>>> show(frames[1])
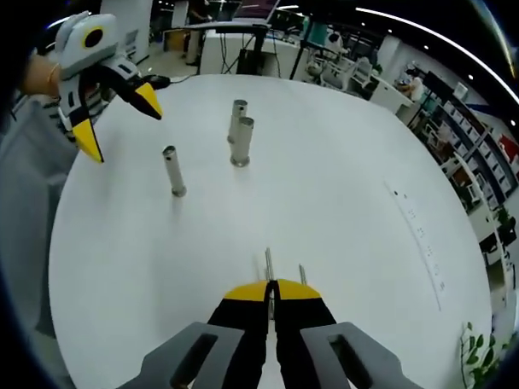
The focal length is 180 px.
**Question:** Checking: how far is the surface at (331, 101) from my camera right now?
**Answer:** 47.9 centimeters

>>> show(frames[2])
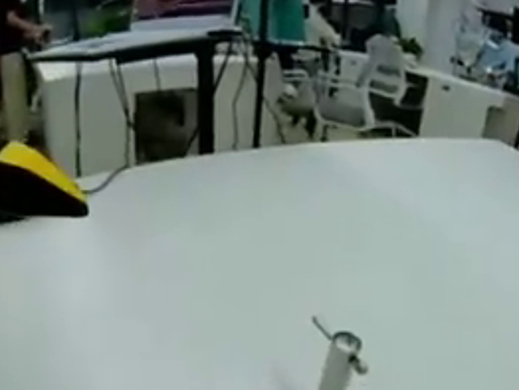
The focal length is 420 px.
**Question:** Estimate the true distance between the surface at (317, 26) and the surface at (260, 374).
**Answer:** 428.4 centimeters

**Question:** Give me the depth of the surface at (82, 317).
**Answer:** 25.6 centimeters

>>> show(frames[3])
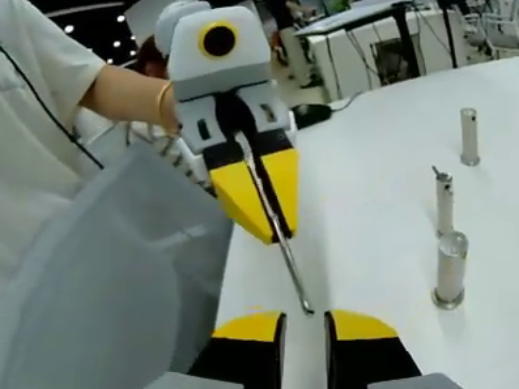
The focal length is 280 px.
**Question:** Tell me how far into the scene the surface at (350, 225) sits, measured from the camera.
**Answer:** 26.7 centimeters

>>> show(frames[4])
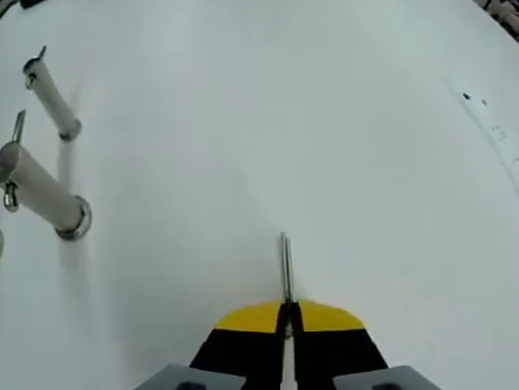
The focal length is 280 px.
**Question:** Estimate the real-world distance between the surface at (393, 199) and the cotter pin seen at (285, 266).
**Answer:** 8.1 centimeters

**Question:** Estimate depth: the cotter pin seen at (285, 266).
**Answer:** 13.4 centimeters

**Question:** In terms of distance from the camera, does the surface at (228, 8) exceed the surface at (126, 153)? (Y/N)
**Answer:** Y

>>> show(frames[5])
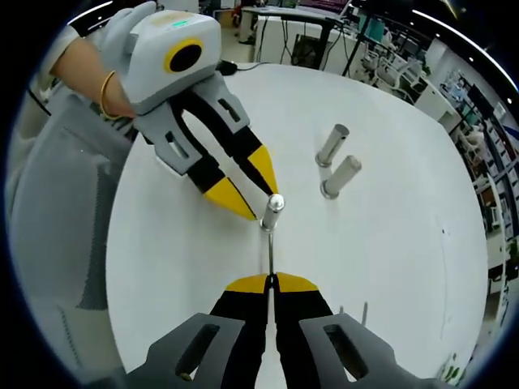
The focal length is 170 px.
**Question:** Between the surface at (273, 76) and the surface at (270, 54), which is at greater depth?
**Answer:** the surface at (270, 54)

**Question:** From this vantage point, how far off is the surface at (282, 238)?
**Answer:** 18.1 centimeters

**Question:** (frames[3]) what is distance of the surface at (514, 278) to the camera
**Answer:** 13.5 centimeters

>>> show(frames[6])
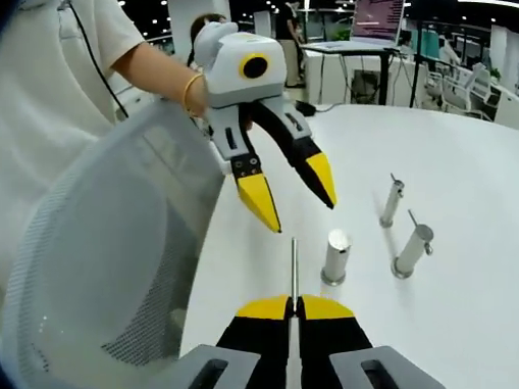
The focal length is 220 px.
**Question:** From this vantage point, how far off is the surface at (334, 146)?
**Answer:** 37.5 centimeters

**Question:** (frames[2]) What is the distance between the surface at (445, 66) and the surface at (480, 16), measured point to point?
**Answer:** 96.1 centimeters

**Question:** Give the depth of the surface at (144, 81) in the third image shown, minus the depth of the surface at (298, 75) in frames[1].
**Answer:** -149.5 centimeters

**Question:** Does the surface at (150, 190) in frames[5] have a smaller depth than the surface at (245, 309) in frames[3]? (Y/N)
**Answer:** Y

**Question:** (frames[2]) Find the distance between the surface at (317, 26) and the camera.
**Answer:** 404.1 centimeters

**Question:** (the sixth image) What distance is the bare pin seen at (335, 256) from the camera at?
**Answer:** 15.7 centimeters

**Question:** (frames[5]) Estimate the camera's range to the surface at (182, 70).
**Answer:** 7.7 centimeters

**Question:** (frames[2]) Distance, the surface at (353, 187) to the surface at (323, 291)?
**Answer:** 23.8 centimeters

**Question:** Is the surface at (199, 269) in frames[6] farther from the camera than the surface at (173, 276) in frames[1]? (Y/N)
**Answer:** Y

